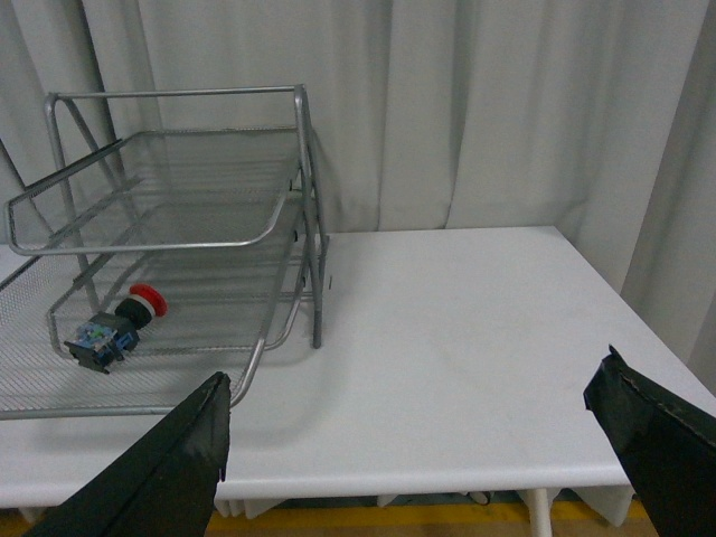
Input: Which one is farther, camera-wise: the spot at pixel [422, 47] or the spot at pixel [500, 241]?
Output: The spot at pixel [500, 241].
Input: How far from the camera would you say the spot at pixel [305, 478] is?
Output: Approx. 14.8 inches.
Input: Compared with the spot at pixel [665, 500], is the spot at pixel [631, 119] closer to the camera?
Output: No.
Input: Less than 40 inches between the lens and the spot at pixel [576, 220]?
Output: Yes.
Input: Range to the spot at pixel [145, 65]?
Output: Approx. 24.3 inches.
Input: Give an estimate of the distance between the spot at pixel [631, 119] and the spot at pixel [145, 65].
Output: Approx. 27.3 inches.
